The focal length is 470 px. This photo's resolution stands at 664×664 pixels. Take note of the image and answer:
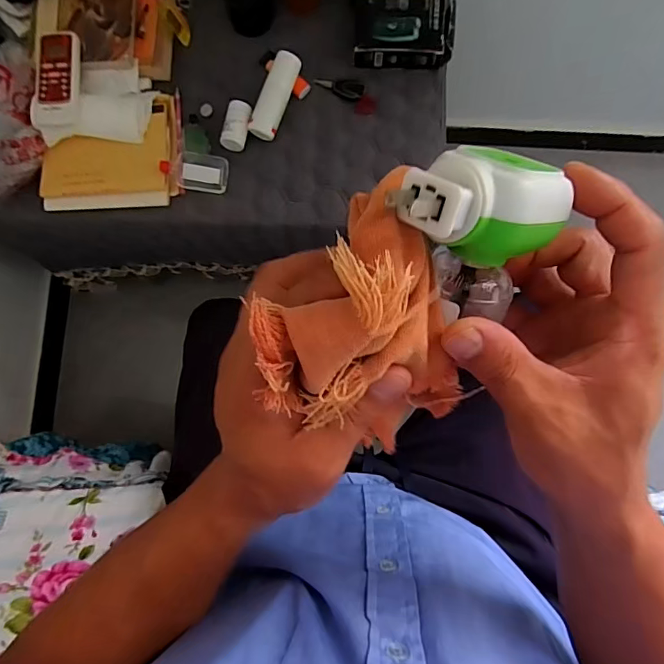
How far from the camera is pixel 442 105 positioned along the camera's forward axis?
2.228ft

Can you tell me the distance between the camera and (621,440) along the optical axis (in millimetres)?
199

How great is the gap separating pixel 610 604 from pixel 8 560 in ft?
2.222

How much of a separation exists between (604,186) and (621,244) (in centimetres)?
2.6

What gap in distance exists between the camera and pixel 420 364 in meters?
0.213

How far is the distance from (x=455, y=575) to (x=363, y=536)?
0.231ft

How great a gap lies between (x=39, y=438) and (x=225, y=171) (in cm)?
56.6

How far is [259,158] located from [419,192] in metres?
0.554

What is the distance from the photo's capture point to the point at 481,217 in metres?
0.177

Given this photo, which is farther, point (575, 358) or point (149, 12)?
point (149, 12)

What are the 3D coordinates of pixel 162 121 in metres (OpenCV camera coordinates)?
(-0.244, -0.302, 0.673)

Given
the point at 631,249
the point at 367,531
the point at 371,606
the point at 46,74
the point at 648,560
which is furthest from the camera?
the point at 46,74

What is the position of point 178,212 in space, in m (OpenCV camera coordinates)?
(-0.227, -0.176, 0.691)

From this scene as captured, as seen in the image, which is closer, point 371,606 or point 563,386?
point 563,386

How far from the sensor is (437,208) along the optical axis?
0.172 meters

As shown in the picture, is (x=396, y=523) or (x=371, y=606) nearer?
(x=371, y=606)

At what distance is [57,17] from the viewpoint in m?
0.659

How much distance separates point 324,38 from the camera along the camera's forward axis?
705 mm

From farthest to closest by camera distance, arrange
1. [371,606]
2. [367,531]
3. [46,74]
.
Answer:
[46,74] → [367,531] → [371,606]

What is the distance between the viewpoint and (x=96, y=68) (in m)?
0.649

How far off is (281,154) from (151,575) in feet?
1.873

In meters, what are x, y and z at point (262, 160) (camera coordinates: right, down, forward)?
(-0.101, -0.248, 0.679)

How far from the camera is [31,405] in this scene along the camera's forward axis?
1108 mm
